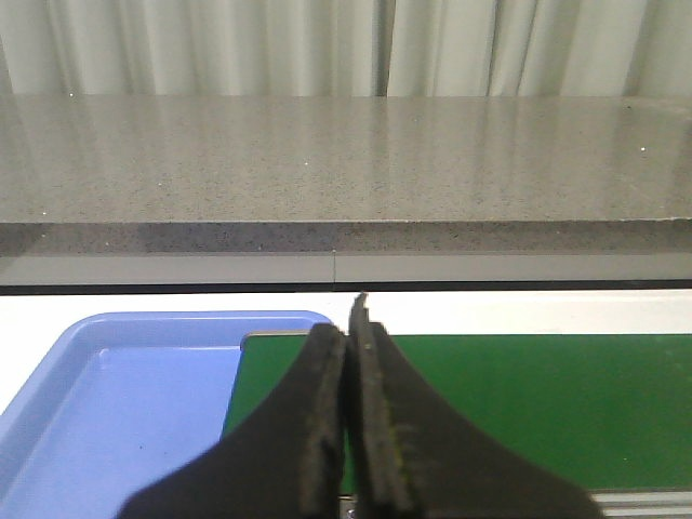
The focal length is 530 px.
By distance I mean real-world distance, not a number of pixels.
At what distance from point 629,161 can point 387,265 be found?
404mm

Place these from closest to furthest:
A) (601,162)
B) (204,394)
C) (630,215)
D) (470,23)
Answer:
(204,394)
(630,215)
(601,162)
(470,23)

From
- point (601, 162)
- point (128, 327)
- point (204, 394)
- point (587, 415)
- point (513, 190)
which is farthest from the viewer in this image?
point (601, 162)

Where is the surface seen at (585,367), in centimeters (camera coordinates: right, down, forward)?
(18.4, 10.1, 41.2)

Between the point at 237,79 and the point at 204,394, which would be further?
the point at 237,79

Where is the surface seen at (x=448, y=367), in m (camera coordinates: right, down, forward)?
(0.079, 0.103, 0.415)

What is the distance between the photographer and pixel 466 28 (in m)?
1.084

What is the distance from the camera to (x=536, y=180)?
0.700 m

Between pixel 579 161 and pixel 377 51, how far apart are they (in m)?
0.525

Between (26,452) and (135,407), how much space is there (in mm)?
85

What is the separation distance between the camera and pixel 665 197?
0.637 m

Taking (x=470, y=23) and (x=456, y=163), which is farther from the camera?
(x=470, y=23)

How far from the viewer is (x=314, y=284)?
0.637 metres

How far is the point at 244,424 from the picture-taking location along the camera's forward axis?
75 millimetres

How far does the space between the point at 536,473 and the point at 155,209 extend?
1.995 feet

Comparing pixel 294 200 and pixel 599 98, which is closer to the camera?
pixel 294 200

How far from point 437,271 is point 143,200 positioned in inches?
14.23

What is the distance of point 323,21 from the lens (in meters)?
1.083

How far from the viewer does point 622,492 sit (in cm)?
31.7

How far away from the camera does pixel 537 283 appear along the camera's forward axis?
636 millimetres

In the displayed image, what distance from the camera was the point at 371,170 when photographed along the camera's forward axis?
741mm

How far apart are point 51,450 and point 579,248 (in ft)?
1.808

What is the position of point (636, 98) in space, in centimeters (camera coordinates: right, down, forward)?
(60.4, -28.5, 111.7)
